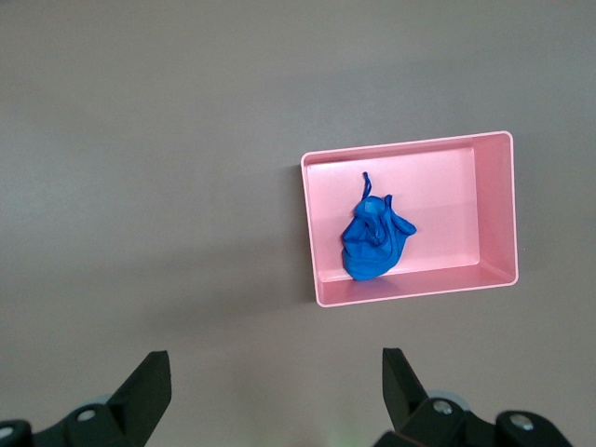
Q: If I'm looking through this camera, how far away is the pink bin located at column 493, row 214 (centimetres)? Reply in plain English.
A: From the viewpoint of this photo, the pink bin located at column 493, row 214 is 59.9 centimetres away.
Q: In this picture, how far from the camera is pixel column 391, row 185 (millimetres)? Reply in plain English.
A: In camera coordinates, pixel column 391, row 185 has a depth of 637 millimetres.
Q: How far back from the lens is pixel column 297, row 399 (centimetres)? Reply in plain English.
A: Pixel column 297, row 399 lies at roughly 69.3 centimetres from the camera.
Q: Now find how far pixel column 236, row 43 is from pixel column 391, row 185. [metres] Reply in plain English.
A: The direct distance between pixel column 391, row 185 and pixel column 236, row 43 works out to 0.362 metres.
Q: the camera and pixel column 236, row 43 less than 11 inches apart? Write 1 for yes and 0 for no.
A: 0
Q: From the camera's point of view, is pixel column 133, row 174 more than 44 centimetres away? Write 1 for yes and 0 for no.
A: 1
